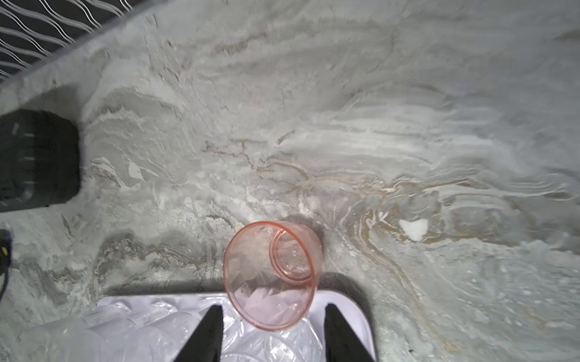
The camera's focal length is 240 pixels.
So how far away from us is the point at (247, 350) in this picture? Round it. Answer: ~25 cm
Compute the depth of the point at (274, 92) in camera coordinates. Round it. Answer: ~26 cm
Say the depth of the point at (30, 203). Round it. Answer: ~34 cm
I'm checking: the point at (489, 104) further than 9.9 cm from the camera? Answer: yes
